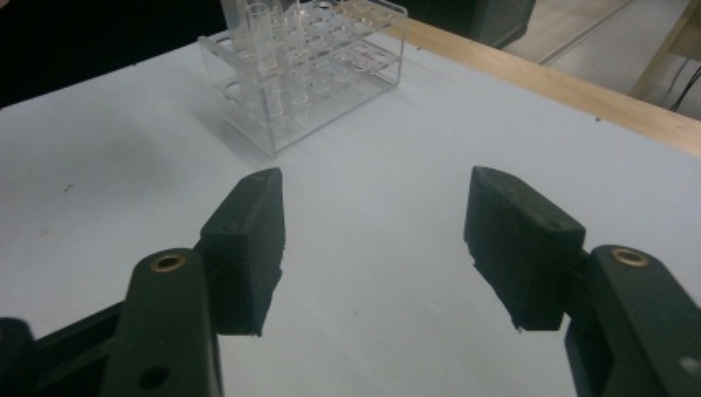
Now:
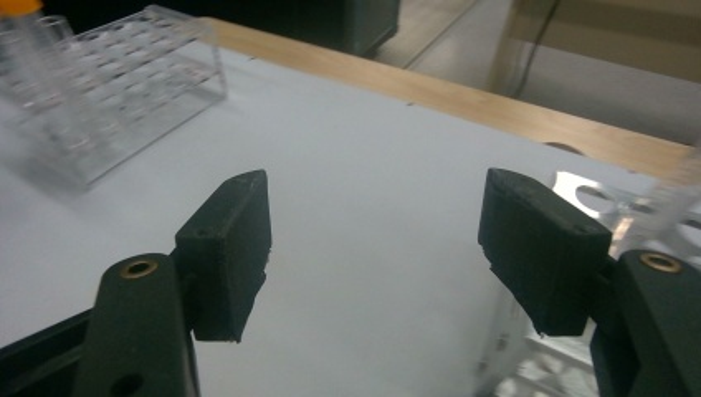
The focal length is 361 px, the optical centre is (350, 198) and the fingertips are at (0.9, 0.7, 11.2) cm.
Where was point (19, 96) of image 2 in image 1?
[245, 63]
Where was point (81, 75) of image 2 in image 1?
[293, 49]
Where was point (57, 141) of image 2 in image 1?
[263, 108]
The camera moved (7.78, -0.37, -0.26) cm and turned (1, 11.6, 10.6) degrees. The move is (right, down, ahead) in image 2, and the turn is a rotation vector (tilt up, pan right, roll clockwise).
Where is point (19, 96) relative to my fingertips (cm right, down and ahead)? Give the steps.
Match in image 1: (245, 63)
Lens distortion: small
Corrected for the turn = (245, 63) rotated by (-1, -11.6, -10.6) degrees = (135, 89)
Disparity in x = 135 - 19 = 116 px
Pixels from centre = 135 - 350 = -215 px
Depth = (focal length · move right - pixels from centre · move ahead) / disparity = (361 · 7.78 - (-215) · (-0.26)) / 116 = (2808.58 - 55.9) / 116 = 2752.68 / 116 = 23.7 cm
Right of the camera ≈ -22.0 cm
Down from the camera ≈ -6.7 cm
From the fingertips = (right, down, depth) - fingertips = (-22.0, -6.7, 23.7) - (0.9, 0.7, 11.2) = (-22.9, -7.4, 12.5) cm
Between the fingers? no
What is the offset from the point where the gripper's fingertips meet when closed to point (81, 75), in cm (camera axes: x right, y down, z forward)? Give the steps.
Match in image 1: (293, 49)
Lens distortion: small
Corrected for the turn = (293, 49) rotated by (-1, -11.6, -10.6) degrees = (187, 68)
Disparity in x = 187 - 81 = 106 px
Pixels from centre = 187 - 350 = -163 px
Depth = (focal length · move right - pixels from centre · move ahead) / disparity = (361 · 7.78 - (-163) · (-0.26)) / 106 = (2808.58 - 42.38) / 106 = 2766.2 / 106 = 26.1 cm
Right of the camera ≈ -19.6 cm
Down from the camera ≈ -9.0 cm
From the fingertips = (right, down, depth) - fingertips = (-19.6, -9.0, 26.1) - (0.9, 0.7, 11.2) = (-20.5, -9.7, 14.9) cm
Between the fingers? no
